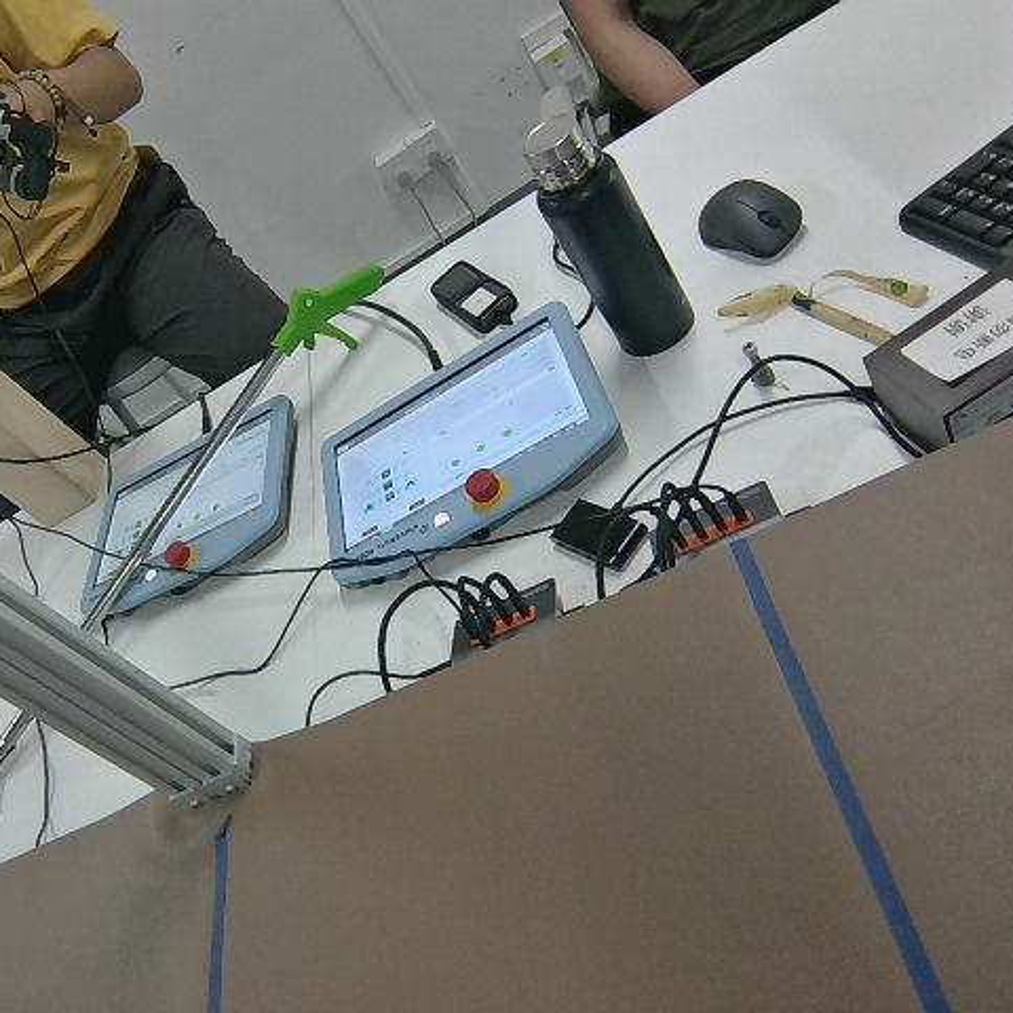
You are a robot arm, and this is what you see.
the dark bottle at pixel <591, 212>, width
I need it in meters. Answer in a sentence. In reality, the dark bottle at pixel <591, 212> is 0.067 m wide.
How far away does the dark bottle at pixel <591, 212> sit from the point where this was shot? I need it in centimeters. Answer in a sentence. The camera sees the dark bottle at pixel <591, 212> at a depth of 78.3 cm.
